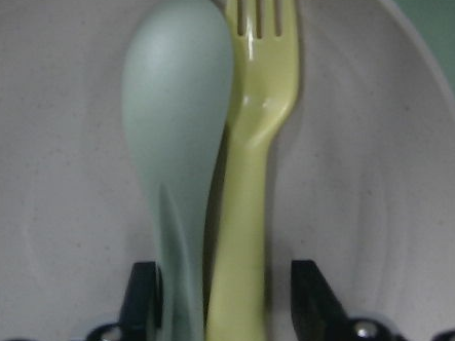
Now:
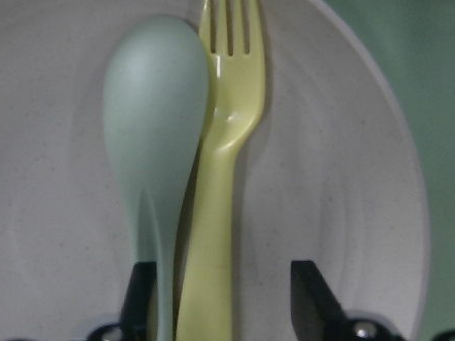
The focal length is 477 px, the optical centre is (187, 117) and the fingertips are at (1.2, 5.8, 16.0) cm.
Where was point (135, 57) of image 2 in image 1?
[155, 40]
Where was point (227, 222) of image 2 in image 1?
[259, 219]
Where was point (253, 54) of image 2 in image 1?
[285, 37]
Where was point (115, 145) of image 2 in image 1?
[136, 136]
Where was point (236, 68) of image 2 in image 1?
[267, 51]
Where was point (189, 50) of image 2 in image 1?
[214, 33]
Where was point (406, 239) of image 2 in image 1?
out of view
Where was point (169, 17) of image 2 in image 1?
out of view
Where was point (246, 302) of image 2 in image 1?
[279, 304]
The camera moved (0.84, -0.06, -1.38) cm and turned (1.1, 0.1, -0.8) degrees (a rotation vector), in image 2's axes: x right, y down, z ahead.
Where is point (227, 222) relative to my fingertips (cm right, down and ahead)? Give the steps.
Same point in image 1: (259, 219)
Lens distortion: small
Corrected for the turn = (259, 219) rotated by (-1.1, -0.1, 0.8) degrees = (257, 230)
Parallax in x = 257 - 227 = 30 px
Pixels from centre = 257 - 187 = 70 px
Depth = (focal length * move right - pixels from centre * move ahead) / parallax = (477 * 0.84 - 70 * (-1.38)) / 30 = (400.68 - (-96.6)) / 30 = 497.28 / 30 = 16.6 cm
Right of the camera = (x - centre x) * depth / focal length = (227 - 187) * 16.6 / 477 = 1.4 cm
Down from the camera = (y - centre y) * depth / focal length = (222 - 117) * 16.6 / 477 = 3.7 cm
Offset = (right, down, depth) - fingertips = (1.4, 3.7, 16.6) - (1.2, 5.8, 16.0) = (0.2, -2.1, 0.6) cm
Is that point where the fingertips would close? no
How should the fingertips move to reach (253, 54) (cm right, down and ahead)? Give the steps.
Same point in image 1: (285, 37)
Lens distortion: small
Corrected for the turn = (285, 37) rotated by (-1.1, -0.1, 0.8) degrees = (285, 48)
Parallax in x = 285 - 253 = 32 px
Pixels from centre = 285 - 187 = 98 px
Depth = (focal length * move right - pixels from centre * move ahead) / parallax = (477 * 0.84 - 98 * (-1.38)) / 32 = (400.68 - (-135.24)) / 32 = 535.92 / 32 = 16.7 cm
Right of the camera = (x - centre x) * depth / focal length = (253 - 187) * 16.7 / 477 = 2.3 cm
Down from the camera = (y - centre y) * depth / focal length = (54 - 117) * 16.7 / 477 = -2.2 cm
Offset = (right, down, depth) - fingertips = (2.3, -2.2, 16.7) - (1.2, 5.8, 16.0) = (1.1, -8.0, 0.7) cm
Is that point where the fingertips would close? no
